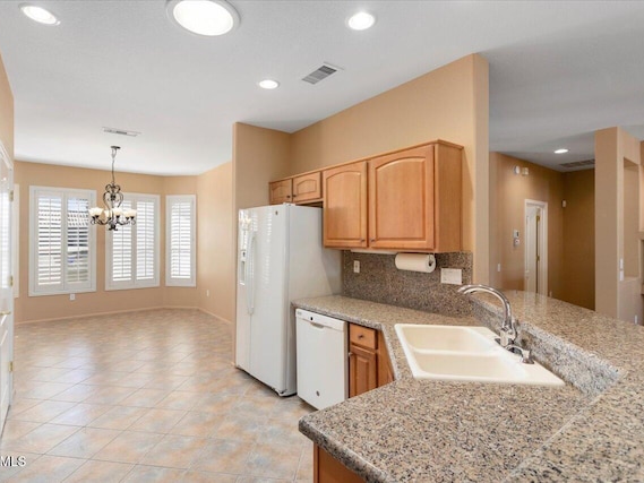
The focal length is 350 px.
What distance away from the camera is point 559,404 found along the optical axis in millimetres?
1201

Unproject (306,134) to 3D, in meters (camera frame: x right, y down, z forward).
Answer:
(-0.19, -1.27, 4.18)

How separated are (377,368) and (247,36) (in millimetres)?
2349

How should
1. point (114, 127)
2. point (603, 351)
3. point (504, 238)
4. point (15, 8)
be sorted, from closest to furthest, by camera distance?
point (603, 351) → point (15, 8) → point (114, 127) → point (504, 238)

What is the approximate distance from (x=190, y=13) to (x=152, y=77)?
1.02 metres

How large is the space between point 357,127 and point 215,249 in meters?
4.08

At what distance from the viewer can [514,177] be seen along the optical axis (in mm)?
5711

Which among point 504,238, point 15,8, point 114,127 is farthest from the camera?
point 504,238

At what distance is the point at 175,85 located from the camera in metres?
2.99

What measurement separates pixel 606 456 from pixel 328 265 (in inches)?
117

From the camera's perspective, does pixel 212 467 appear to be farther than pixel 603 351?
Yes

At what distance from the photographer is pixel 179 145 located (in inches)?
195

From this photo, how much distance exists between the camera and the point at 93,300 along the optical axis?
640 centimetres

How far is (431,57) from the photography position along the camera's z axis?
2.57 m

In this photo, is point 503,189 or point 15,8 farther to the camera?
point 503,189

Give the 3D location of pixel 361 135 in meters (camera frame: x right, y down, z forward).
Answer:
(0.38, -1.03, 3.45)

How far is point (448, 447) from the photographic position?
3.00 ft

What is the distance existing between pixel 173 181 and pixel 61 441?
559cm

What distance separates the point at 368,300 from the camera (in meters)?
3.36

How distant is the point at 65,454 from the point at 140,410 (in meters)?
0.66

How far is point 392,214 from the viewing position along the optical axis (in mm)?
2710

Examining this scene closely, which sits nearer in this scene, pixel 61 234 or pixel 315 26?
pixel 315 26

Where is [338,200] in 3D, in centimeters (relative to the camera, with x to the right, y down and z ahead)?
(15, -37, 319)
